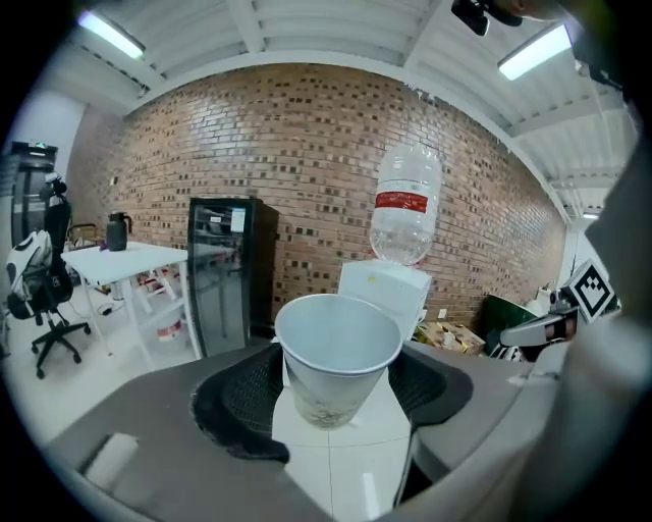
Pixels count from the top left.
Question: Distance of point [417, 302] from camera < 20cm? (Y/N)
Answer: N

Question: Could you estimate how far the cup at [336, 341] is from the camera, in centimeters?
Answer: 10.2cm

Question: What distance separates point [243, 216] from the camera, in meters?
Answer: 0.609m

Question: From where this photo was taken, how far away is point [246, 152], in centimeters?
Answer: 89.1cm

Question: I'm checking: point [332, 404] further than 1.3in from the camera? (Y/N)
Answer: Y

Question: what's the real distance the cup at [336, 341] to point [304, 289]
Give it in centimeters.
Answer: 104.1cm

